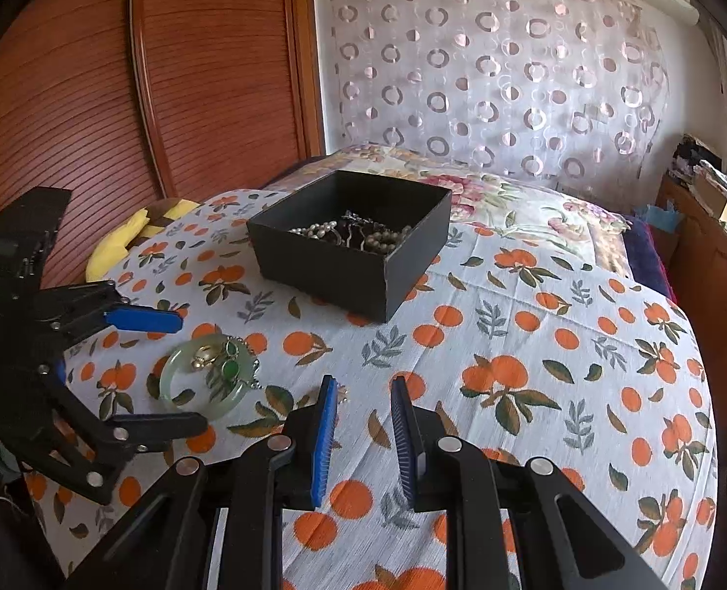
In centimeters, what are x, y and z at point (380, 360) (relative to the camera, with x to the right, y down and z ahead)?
(1.1, 4.2, 18.9)

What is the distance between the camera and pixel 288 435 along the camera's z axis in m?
0.080

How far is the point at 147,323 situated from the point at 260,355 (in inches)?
3.58

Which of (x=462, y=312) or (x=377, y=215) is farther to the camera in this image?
(x=377, y=215)

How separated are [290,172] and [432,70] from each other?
126.3 cm

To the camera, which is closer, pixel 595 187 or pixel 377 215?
pixel 377 215

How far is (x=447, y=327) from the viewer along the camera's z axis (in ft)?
0.677

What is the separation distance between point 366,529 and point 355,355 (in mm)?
109

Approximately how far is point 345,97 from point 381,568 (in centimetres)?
245.2

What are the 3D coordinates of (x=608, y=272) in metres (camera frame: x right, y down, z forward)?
(0.262, -0.029, 0.246)

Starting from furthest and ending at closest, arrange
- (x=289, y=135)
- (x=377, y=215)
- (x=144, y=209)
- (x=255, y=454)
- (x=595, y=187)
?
(x=595, y=187) → (x=289, y=135) → (x=144, y=209) → (x=377, y=215) → (x=255, y=454)

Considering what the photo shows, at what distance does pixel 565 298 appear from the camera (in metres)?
0.223

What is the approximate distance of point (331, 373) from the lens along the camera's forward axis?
18.4 cm

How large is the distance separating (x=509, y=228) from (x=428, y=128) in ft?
4.526

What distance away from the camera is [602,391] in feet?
0.498

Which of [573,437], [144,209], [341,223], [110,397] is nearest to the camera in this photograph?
[573,437]

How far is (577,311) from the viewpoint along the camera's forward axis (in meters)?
0.209

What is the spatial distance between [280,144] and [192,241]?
40.58 inches

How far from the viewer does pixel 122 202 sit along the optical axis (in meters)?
0.662

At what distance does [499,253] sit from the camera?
0.273 meters

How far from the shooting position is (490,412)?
155mm

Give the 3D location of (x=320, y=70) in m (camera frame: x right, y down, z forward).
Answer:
(-0.323, -1.733, 1.836)

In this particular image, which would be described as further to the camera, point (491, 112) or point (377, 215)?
point (491, 112)
